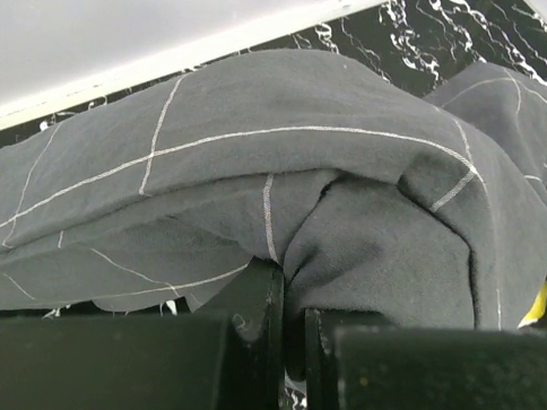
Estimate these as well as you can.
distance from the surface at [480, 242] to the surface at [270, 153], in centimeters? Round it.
6 cm.
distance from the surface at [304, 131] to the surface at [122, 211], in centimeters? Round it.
6 cm.
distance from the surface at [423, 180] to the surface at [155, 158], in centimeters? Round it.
7 cm.
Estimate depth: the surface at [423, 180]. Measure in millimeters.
102 mm.
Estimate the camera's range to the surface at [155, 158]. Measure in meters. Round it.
0.12 m.
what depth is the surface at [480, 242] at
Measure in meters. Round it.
0.10 m.
